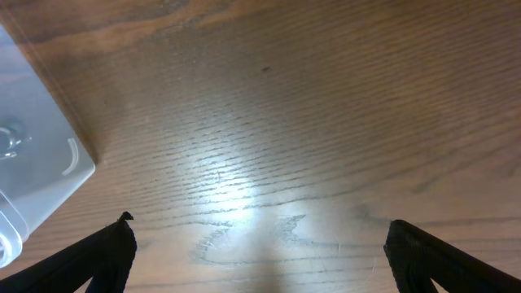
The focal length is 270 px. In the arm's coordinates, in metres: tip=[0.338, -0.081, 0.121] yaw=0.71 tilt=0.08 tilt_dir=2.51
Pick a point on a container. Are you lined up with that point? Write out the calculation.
Container: at (45, 161)
Going straight down, the gripper lands at: (261, 131)
Gap right in the image ≈ -0.198 m
Gap up in the image ≈ -0.033 m
Image right, in the arm's axes = (cos(yaw), sin(yaw)) = (cos(0.71), sin(0.71)) = (0.758, 0.652)
Image up, in the arm's axes = (-sin(yaw), cos(yaw)) = (-0.652, 0.758)
Move = gap right * image right + gap up * image up = -0.198 * (0.758, 0.652) + (-0.033) * (-0.652, 0.758) = (-0.129, -0.154) m
Goal = tip + move = (0.338, -0.081) + (-0.129, -0.154) = (0.209, -0.235) m
Distance to move = sqrt((-0.129)^2 + (-0.154)^2) = 0.201 m
Lined up (within 0.02 m)? 0.201 >= 0.02, so no
